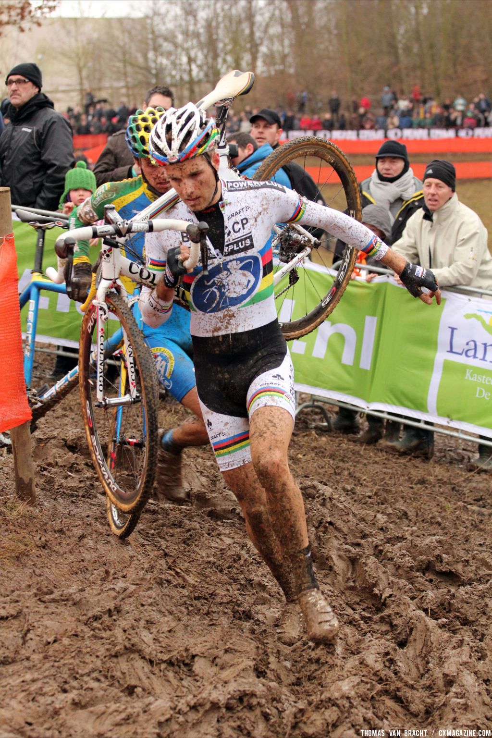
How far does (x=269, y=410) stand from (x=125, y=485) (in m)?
1.53

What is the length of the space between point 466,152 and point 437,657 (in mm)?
25507

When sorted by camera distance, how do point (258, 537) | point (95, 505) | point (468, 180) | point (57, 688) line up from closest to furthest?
point (57, 688)
point (258, 537)
point (95, 505)
point (468, 180)

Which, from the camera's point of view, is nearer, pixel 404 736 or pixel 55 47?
pixel 404 736

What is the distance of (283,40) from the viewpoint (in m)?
46.6

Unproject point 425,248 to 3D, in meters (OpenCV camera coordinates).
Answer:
(1.65, -1.11, 7.15)

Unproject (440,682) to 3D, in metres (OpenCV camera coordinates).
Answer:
(0.95, 1.52, 3.77)

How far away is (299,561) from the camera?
377 centimetres

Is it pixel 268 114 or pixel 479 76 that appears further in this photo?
pixel 479 76

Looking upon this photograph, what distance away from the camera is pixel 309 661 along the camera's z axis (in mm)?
3822

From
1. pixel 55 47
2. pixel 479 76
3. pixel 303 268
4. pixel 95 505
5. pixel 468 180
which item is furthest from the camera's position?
pixel 55 47

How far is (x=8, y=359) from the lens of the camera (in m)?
4.76

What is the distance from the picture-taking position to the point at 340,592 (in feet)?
15.5

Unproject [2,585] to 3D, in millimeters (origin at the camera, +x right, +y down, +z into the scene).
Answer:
(-1244, 1109, 3967)

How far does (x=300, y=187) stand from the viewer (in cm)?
712

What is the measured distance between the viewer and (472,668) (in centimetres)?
387

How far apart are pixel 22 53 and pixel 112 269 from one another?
55342 mm

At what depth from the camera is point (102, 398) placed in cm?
443

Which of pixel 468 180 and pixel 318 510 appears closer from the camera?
pixel 318 510

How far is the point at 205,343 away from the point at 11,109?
565 cm

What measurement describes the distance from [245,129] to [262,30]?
2075 cm

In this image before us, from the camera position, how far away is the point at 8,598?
385 cm

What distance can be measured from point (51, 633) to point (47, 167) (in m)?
5.91
